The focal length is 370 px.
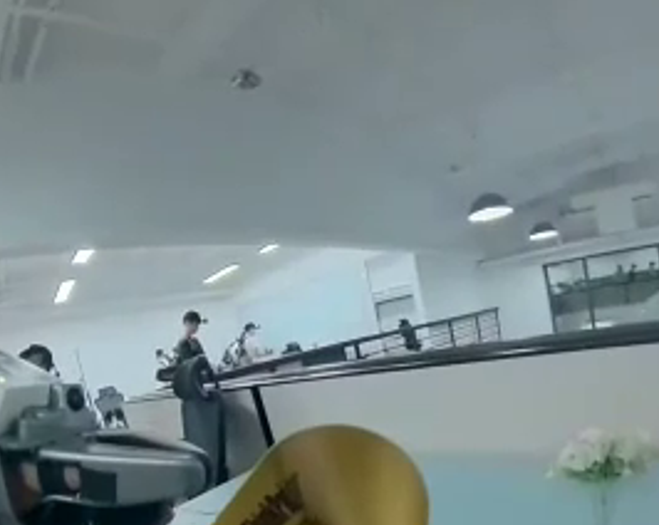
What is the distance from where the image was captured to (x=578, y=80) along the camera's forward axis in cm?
353.6

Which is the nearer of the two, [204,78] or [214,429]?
[214,429]

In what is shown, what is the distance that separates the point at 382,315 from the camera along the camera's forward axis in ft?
20.067

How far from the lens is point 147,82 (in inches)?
116.67

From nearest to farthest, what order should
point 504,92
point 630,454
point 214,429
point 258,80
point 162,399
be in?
point 630,454
point 214,429
point 162,399
point 258,80
point 504,92

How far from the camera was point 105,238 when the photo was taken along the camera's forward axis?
3.003 meters

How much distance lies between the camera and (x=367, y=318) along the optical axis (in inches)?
235.14

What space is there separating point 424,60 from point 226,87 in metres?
1.745

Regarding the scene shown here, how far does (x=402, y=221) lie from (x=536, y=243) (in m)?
2.819

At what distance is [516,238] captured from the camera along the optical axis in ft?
20.607

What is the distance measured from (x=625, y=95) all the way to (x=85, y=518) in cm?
542.5

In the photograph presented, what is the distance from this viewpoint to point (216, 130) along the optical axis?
11.179ft

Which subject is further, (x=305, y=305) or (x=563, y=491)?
(x=305, y=305)

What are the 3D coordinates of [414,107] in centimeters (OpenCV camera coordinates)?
(83.4, -165.4, 392.8)

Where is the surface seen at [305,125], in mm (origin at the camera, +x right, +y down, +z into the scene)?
(-256, -1385, 3909)

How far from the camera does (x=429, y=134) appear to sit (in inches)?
169.65

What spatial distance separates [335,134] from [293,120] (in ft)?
1.709
